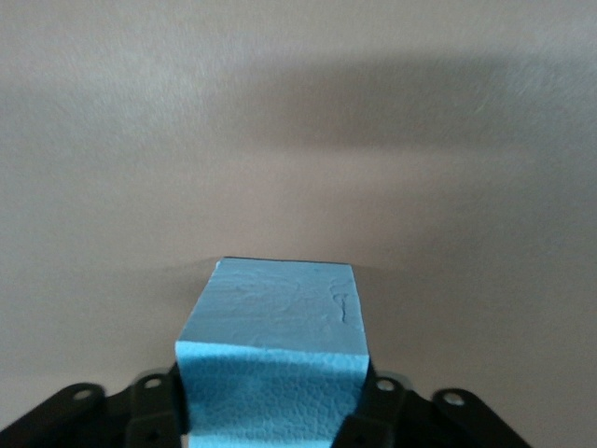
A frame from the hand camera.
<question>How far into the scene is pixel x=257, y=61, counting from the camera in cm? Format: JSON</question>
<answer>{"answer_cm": 13.5}</answer>
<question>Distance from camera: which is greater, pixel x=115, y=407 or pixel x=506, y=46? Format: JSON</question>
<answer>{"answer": "pixel x=506, y=46"}</answer>
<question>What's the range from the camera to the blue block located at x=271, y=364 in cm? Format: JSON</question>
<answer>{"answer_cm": 11.4}</answer>
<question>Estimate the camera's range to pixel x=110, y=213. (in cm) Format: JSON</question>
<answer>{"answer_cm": 15.7}</answer>
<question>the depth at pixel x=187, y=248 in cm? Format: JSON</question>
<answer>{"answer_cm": 16.2}</answer>
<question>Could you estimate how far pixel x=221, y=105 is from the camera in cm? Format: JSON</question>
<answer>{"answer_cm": 14.1}</answer>
